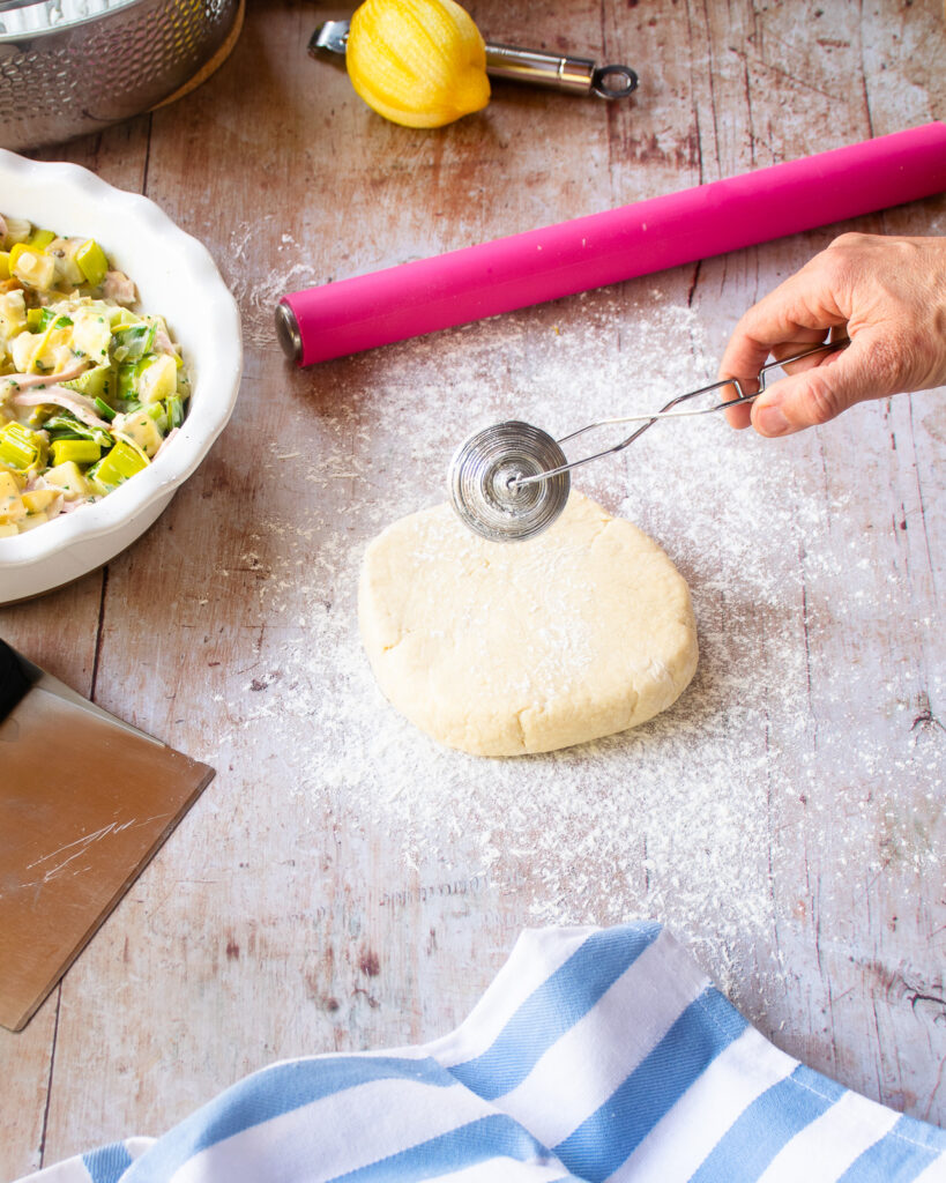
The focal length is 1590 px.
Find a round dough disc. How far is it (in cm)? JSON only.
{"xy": [524, 630], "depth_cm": 70.5}
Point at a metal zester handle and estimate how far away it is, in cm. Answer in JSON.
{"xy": [516, 65], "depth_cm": 84.4}
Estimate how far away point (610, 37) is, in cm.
87.4
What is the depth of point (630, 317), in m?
0.799
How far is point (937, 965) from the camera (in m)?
0.681
